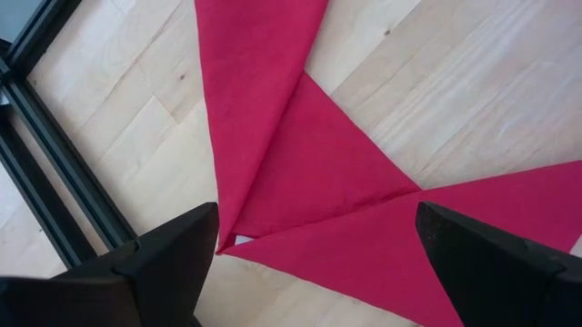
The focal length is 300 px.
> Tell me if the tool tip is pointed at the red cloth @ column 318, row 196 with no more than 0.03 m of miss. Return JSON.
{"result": false}
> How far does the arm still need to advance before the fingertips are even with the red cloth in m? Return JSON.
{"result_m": 0.127}
